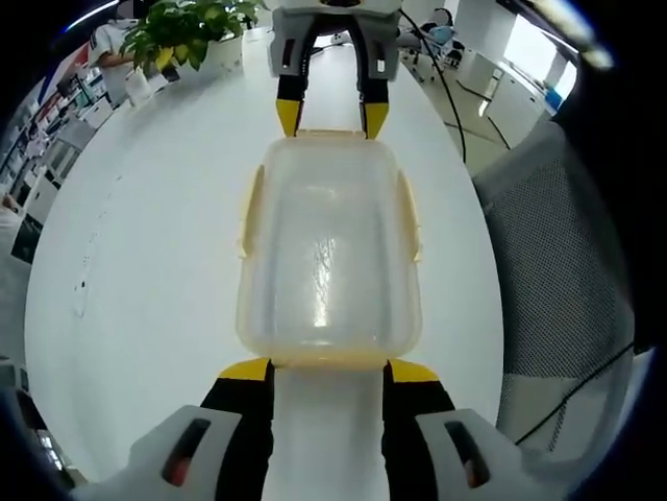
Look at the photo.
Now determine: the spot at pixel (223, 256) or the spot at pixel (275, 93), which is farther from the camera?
The spot at pixel (275, 93).

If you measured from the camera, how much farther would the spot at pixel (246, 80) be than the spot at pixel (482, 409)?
20.9 cm.

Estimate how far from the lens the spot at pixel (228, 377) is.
7.9 cm.

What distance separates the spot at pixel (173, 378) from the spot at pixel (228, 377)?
15.5 cm.

